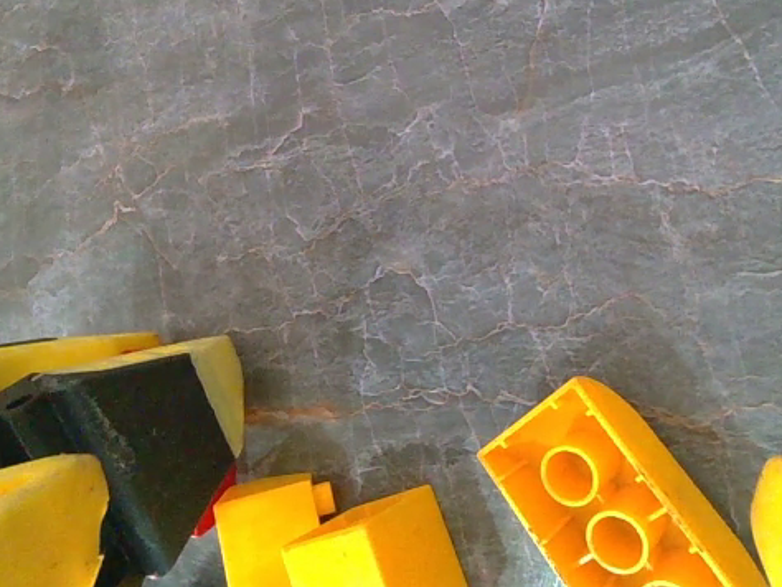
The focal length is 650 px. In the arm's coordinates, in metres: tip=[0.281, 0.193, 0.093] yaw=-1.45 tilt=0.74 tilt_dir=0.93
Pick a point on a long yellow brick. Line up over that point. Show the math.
Long yellow brick: pixel (637, 531)
Spot straight below the gripper: (574, 412)
Offset right in the image ≈ 0.013 m
Offset up in the image ≈ -0.023 m
Image right, in the arm's axes = (cos(yaw), sin(yaw)) = (cos(-1.45), sin(-1.45)) = (0.121, -0.993)
Image up, in the arm's axes = (-sin(yaw), cos(yaw)) = (0.993, 0.121)
Move = offset right * image right + offset up * image up = 0.013 * (0.121, -0.993) + (-0.023) * (0.993, 0.121) = (-0.021, -0.016) m
New position = tip + move = (0.281, 0.193) + (-0.021, -0.016) = (0.260, 0.177) m
Length of the move = sqrt((-0.021)^2 + (-0.016)^2) = 0.026 m
Lined up before the move (within 0.02 m)? 0.026 >= 0.02, so no
